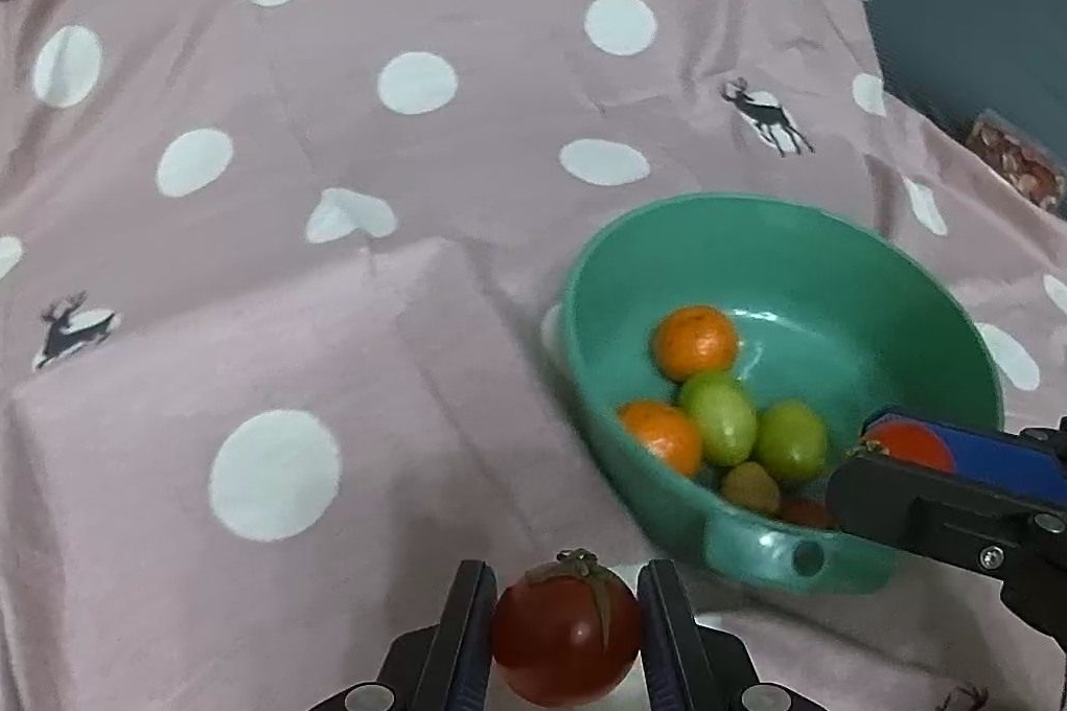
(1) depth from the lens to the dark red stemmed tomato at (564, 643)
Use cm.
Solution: Roughly 10.3 cm.
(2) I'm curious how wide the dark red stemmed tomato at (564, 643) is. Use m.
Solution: 0.027 m or so.
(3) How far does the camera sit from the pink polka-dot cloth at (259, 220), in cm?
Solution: 39.1 cm, roughly.
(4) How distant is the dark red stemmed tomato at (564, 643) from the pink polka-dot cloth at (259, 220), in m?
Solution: It comes to 0.395 m.
